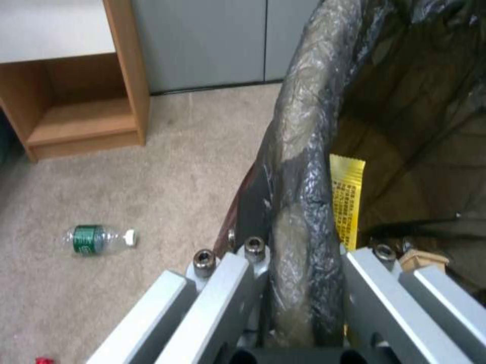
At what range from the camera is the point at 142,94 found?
1.002m

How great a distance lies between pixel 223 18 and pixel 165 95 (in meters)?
0.369

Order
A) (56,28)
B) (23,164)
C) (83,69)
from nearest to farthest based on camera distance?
1. (56,28)
2. (23,164)
3. (83,69)

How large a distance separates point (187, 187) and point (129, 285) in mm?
286

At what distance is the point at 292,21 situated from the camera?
1.076 metres

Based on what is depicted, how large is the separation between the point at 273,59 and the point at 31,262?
1.048 meters

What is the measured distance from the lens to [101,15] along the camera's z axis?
0.694 meters

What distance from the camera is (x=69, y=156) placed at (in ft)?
2.917

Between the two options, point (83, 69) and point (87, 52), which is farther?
point (83, 69)

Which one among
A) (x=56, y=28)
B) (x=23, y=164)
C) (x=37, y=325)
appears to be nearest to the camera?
(x=37, y=325)

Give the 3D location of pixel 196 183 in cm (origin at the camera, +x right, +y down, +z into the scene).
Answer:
(-15.1, -0.3, 80.8)

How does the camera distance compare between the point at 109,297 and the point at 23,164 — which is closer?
the point at 109,297

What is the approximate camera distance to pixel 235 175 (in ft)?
2.705

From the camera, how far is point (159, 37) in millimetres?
1033

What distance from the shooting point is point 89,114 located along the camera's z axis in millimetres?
938

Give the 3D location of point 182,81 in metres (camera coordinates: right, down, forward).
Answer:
(-0.282, -0.360, 1.147)

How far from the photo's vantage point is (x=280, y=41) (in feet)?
3.656

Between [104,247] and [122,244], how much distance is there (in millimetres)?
45

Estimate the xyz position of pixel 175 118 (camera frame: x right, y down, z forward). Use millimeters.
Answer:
(-283, -212, 1043)

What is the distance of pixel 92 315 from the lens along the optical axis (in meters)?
0.556

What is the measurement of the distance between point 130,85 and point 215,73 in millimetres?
428

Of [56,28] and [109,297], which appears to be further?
[56,28]

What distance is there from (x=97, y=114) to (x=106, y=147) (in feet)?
0.384
